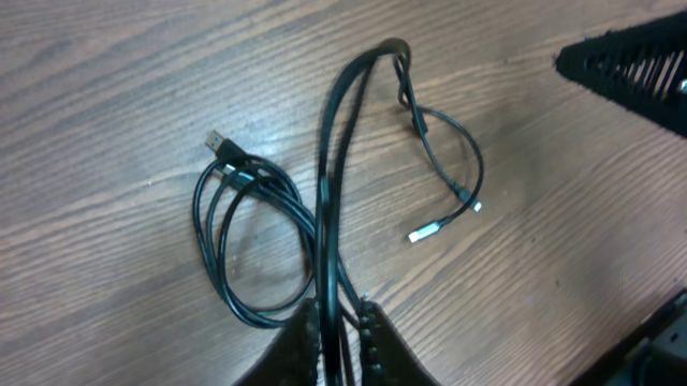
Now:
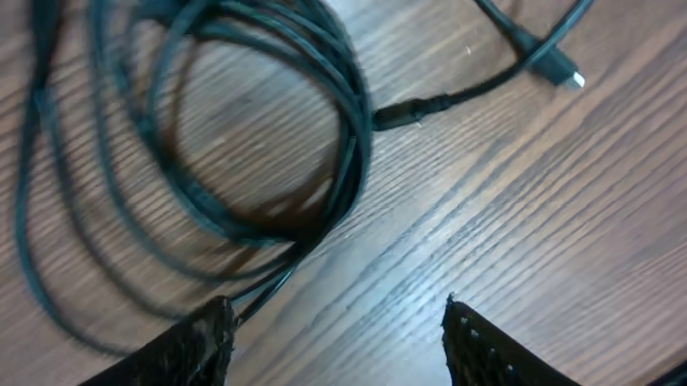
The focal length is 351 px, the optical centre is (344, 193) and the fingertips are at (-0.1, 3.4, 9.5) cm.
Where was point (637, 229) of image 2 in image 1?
[465, 347]
